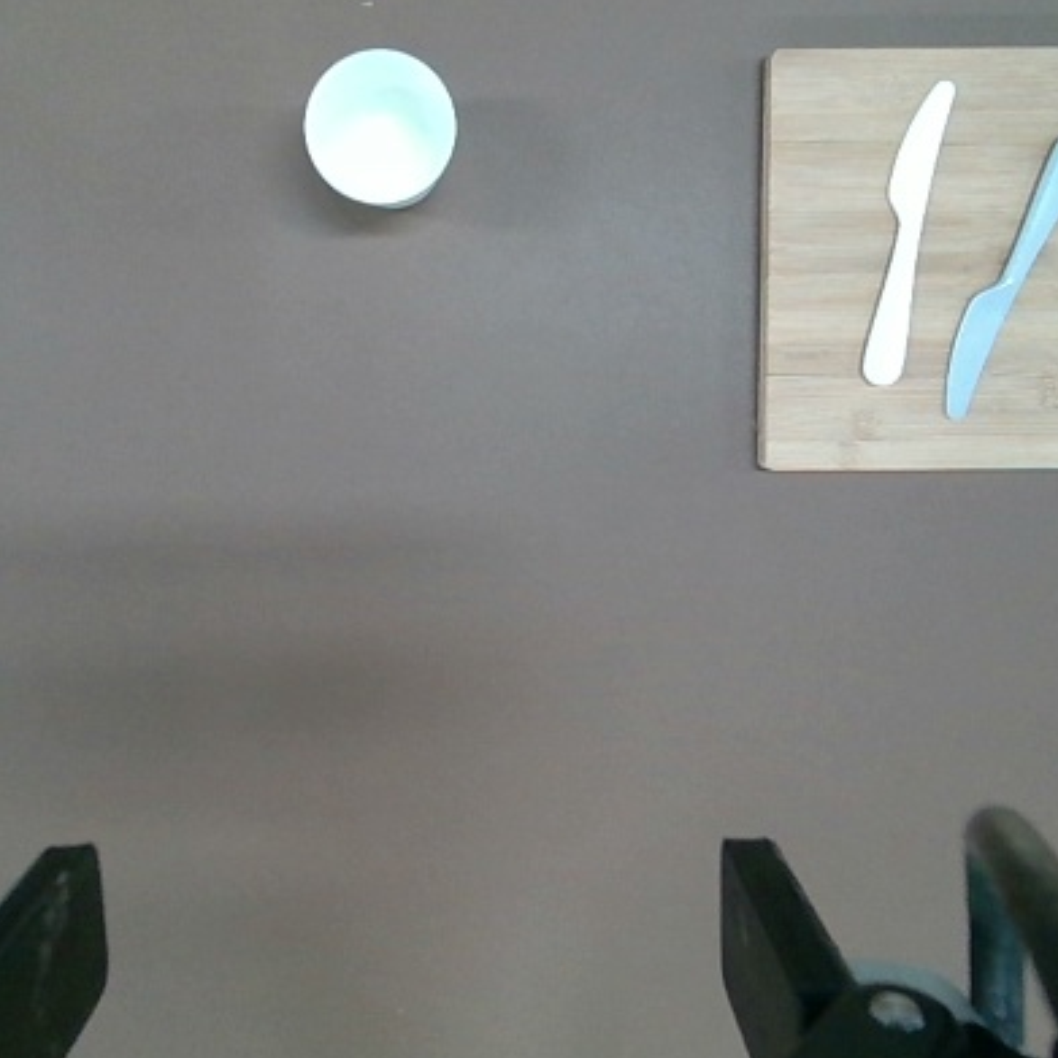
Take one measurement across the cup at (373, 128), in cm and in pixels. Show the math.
Real size ≈ 7.7 cm
Opposite edges: (304, 128), (455, 128)
Size in pixels = 455 - 304 = 151 px
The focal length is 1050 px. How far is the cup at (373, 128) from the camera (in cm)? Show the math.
Distance = focal length * real size / size in pixels = 1050 * 7.7 / 151 = 53.5 cm
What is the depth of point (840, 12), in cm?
59.9
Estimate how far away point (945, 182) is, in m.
0.59
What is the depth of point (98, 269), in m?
0.62
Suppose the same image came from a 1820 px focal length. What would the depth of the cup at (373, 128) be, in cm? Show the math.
Distance = focal length * real size / size in pixels = 1820 * 7.7 / 151 = 92.8 cm
